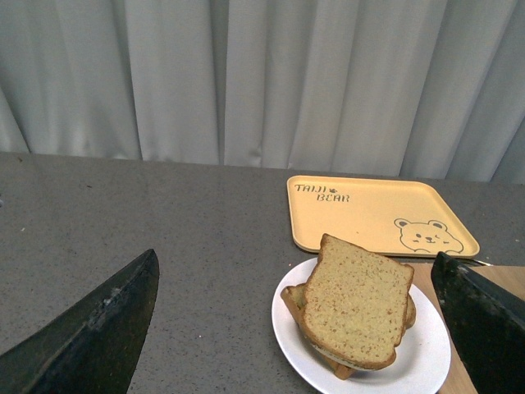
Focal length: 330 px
How far should you strafe to line up with the plate at (418,371)? I need it in inches. Round it.

Just about 6in to the right.

Question for the scene: gripper goes 11in ahead in its facing direction — is the plate at (418,371) still beyond it?

no

